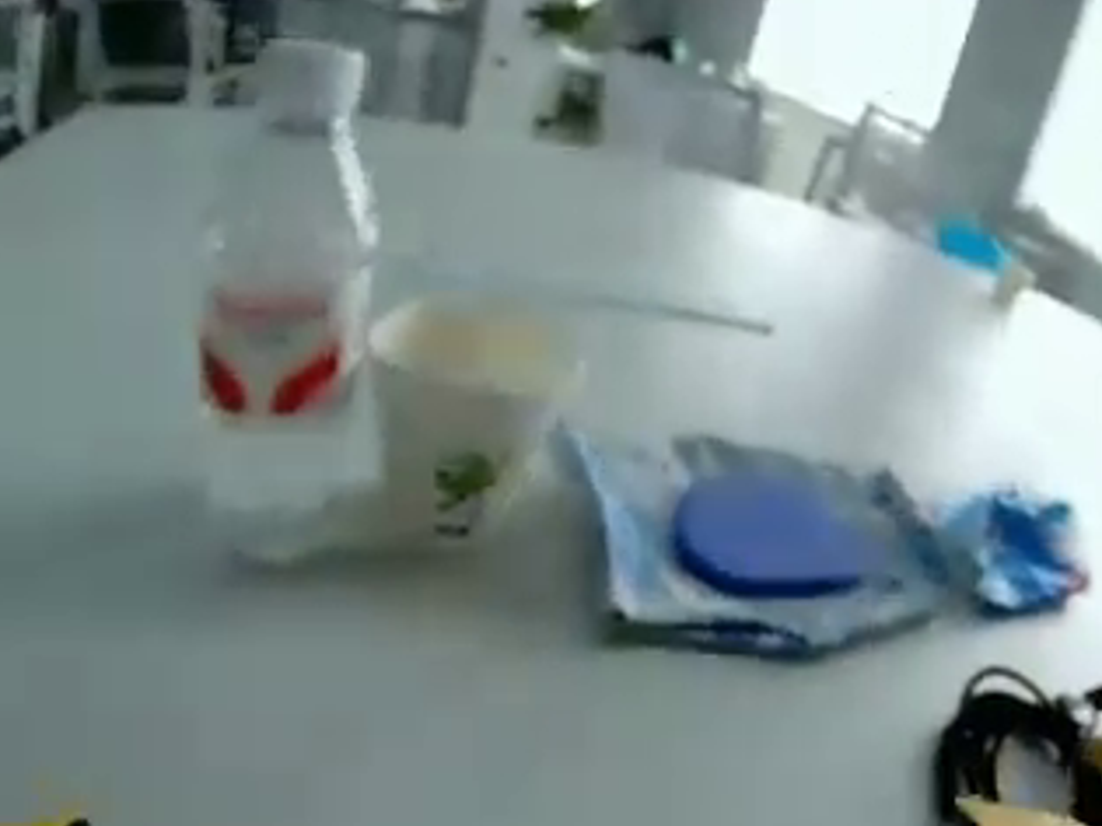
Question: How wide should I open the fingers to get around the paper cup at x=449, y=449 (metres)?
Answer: approx. 0.057 metres

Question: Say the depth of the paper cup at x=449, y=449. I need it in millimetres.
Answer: approx. 247 millimetres

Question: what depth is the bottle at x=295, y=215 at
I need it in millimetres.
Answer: approx. 194 millimetres

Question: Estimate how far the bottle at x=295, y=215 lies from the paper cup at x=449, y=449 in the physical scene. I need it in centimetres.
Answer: approx. 9.2 centimetres

